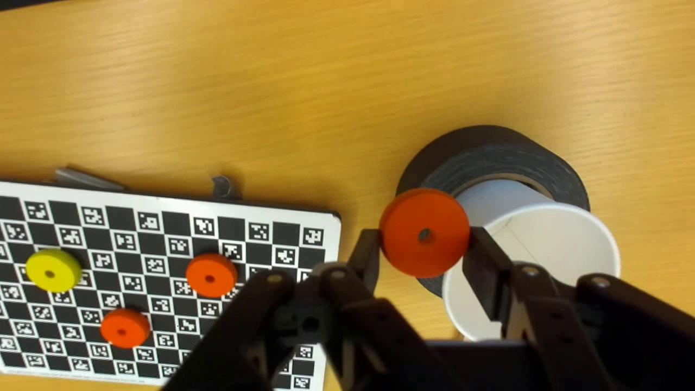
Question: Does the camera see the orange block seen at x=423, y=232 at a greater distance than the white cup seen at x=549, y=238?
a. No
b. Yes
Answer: a

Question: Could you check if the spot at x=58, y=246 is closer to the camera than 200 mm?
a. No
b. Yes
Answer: a

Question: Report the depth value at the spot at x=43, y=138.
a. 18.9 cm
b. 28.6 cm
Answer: b

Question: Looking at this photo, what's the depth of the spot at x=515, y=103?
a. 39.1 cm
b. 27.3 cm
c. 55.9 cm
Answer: b

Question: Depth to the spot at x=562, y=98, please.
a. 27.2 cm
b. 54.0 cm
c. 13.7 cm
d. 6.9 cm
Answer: a

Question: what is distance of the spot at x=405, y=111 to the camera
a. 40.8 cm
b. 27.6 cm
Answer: b

